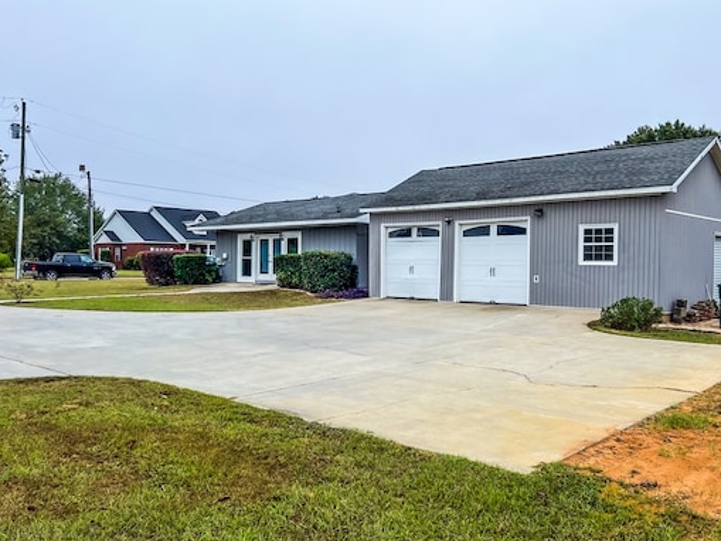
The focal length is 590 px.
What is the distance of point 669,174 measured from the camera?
529 inches

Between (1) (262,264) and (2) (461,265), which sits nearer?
(2) (461,265)

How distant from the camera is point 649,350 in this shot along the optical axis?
9.03 meters

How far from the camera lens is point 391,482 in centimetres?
369

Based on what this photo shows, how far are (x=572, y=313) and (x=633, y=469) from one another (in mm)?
10357

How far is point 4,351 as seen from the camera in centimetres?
900

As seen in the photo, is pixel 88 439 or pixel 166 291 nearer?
pixel 88 439

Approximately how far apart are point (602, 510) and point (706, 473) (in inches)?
43.2

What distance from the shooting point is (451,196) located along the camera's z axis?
17334 millimetres

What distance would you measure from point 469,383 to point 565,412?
4.97 ft

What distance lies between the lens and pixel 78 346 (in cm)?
963

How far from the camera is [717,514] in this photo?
10.5 feet

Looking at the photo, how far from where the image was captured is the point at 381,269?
19.1 meters

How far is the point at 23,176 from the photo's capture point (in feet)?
102

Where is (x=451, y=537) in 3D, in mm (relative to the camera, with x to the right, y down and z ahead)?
(454, 1329, 2966)

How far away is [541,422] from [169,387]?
389 cm

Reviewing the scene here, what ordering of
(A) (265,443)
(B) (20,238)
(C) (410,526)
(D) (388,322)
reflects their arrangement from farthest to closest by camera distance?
1. (B) (20,238)
2. (D) (388,322)
3. (A) (265,443)
4. (C) (410,526)

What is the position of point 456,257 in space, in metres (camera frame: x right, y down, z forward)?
(2.80, -0.39, 17.10)

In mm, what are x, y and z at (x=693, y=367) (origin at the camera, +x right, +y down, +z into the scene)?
(4335, 1264, 7559)

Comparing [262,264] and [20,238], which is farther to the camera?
[20,238]

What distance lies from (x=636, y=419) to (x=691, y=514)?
1999 mm

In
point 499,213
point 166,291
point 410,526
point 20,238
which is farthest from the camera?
point 20,238

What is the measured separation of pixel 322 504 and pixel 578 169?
14.7 meters
